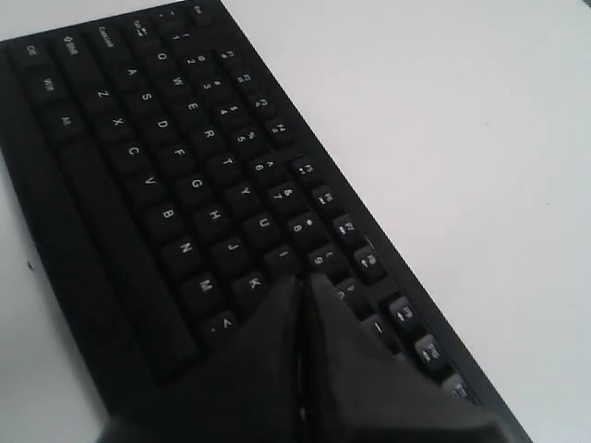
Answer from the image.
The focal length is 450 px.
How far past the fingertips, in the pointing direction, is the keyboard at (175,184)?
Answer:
Close to 10.8 cm.
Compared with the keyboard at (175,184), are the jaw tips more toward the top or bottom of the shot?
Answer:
The jaw tips are nearer the bottom of the shot than the keyboard at (175,184).
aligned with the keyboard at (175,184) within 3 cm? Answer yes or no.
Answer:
No.
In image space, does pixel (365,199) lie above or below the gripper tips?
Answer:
In the shot, pixel (365,199) is above the gripper tips.
